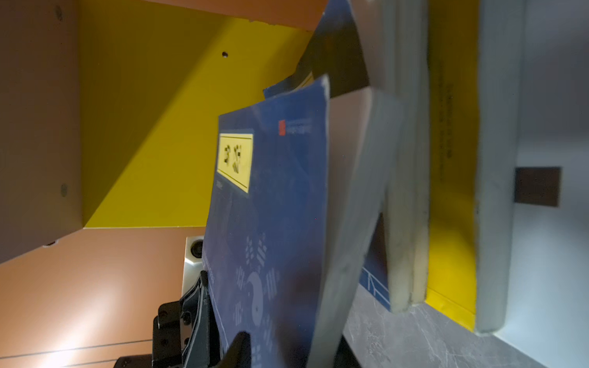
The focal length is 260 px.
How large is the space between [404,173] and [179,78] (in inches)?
9.20

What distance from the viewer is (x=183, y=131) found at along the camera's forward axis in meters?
0.26

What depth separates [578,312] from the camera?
81 millimetres

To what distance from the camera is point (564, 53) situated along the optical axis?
8.6cm

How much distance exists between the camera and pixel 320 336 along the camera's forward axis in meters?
0.07

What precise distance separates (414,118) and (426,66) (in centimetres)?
2.1

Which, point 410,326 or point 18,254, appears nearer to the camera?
point 18,254

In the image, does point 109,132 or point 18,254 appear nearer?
point 18,254

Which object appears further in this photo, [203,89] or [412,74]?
[203,89]

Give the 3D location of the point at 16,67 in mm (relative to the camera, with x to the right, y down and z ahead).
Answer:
(-171, -67, 159)

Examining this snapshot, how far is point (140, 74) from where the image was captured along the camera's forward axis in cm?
24.8

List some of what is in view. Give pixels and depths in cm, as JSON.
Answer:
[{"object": "white book", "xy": [497, 171], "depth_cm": 9.8}, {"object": "yellow book", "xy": [452, 171], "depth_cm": 10.7}]

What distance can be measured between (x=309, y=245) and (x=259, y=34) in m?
0.26

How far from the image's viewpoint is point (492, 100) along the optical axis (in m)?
0.10

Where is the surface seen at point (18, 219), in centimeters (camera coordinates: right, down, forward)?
(-17.4, 2.1, 15.9)

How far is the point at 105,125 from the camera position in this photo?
24.1 cm

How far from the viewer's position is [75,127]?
225 millimetres

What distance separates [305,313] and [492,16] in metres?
0.11
